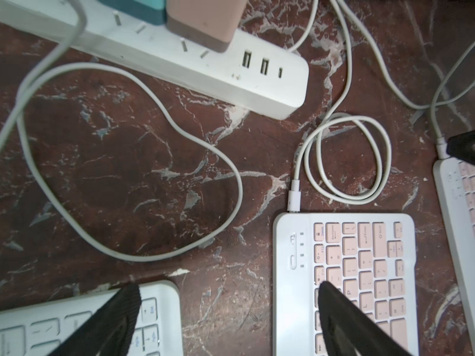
what's the forward distance to the white power strip at column 256, row 76 from the fingertips along the tool axis
Tell me briefly.

0.095 metres or so.

